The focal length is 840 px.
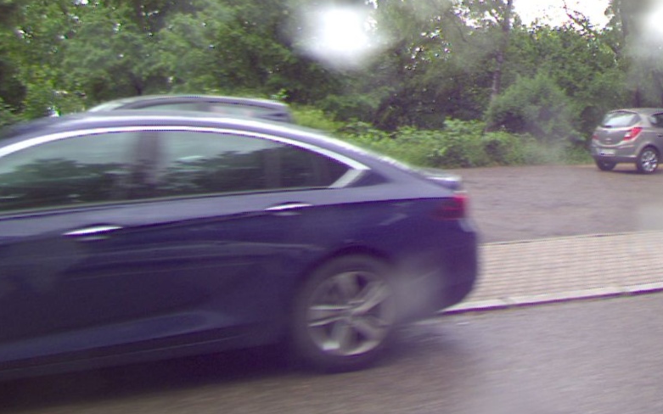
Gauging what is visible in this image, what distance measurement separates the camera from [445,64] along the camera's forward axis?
97.2ft

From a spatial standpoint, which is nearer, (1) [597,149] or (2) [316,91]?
(1) [597,149]

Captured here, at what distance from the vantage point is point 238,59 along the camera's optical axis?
1003 inches

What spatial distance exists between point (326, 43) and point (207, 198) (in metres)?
19.9

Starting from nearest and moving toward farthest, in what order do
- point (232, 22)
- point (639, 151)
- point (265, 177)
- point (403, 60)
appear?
point (265, 177) < point (639, 151) < point (232, 22) < point (403, 60)

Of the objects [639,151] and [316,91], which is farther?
[316,91]

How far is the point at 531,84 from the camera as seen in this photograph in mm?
24025

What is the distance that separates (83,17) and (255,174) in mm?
34611

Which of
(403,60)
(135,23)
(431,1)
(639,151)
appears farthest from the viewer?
(135,23)

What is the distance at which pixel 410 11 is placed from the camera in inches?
1112

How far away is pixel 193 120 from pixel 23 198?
944 millimetres

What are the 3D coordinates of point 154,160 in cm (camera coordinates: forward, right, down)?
(482, -93, -26)

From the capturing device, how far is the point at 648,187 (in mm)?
12677

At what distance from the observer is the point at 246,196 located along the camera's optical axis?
4.88 m

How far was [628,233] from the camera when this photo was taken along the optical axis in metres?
9.00

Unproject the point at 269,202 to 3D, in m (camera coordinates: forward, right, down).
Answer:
(4.89, -0.33, -0.04)

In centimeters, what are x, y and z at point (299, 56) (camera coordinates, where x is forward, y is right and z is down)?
(2384, -88, -406)

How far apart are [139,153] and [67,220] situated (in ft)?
1.56

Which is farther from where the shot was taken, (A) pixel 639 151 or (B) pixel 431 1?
(B) pixel 431 1

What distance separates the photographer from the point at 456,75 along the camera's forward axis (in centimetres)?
3369

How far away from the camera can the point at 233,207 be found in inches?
190

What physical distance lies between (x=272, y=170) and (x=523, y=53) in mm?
26804

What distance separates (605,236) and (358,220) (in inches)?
187
